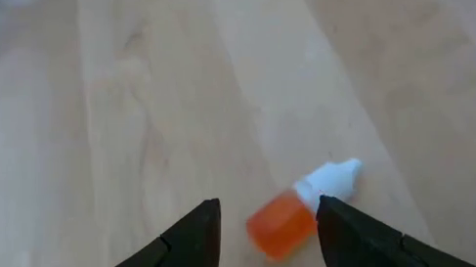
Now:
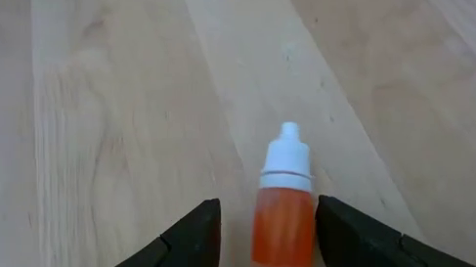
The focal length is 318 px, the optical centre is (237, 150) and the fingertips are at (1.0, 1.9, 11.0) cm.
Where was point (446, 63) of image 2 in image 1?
[457, 69]
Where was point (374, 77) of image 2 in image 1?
[388, 84]
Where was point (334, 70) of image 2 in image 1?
[351, 77]
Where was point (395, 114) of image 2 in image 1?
[407, 120]
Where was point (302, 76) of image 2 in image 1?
[321, 83]
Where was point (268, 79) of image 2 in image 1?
[290, 86]
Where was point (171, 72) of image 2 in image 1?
[203, 81]
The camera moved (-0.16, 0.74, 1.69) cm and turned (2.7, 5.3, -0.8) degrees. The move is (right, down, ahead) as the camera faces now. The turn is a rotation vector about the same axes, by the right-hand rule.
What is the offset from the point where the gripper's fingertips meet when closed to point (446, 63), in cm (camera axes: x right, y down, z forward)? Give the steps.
Same point in image 1: (457, 69)
Lens distortion: small
Without the rotation = (457, 69) rotated by (-2.7, -5.3, 0.8) degrees = (415, 92)
Disparity in x = 415 - 446 = -31 px
Pixels from centre = 415 - 237 = 178 px
Depth = (focal length × move right - pixels from centre × move ahead) / disparity = (318 × (-0.16) - 178 × 1.69) / (-31) = (-50.88 - 300.82) / (-31) = -351.7 / (-31) = 11.3 cm
Right of the camera = (x - centre x) × depth / focal length = (446 - 237) × 11.3 / 318 = 7.4 cm
Down from the camera = (y - centre y) × depth / focal length = (63 - 150) × 11.3 / 318 = -3.1 cm
From the fingertips = (right, down, depth) - fingertips = (7.4, -3.1, 11.3) - (1.0, 1.9, 11.0) = (6.4, -5.0, 0.3) cm
Would closing now pinch that exact spot? no
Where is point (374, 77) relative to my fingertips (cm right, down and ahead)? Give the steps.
Same point in image 1: (388, 84)
Lens distortion: small
Without the rotation = (388, 84) rotated by (-2.7, -5.3, 0.8) degrees = (353, 104)
Disparity in y = 104 - 77 = 27 px
Pixels from centre = 104 - 150 = -46 px
Depth = (focal length × move down - pixels from centre × move ahead) / disparity = (318 × 0.74 - (-46) × 1.69) / 27 = (235.32 - (-77.74)) / 27 = 313.06 / 27 = 11.6 cm
Right of the camera = (x - centre x) × depth / focal length = (374 - 237) × 11.6 / 318 = 5.0 cm
Down from the camera = (y - centre y) × depth / focal length = (77 - 150) × 11.6 / 318 = -2.7 cm
From the fingertips = (right, down, depth) - fingertips = (5.0, -2.7, 11.6) - (1.0, 1.9, 11.0) = (4.0, -4.6, 0.6) cm
Would closing now pinch that exact spot? no
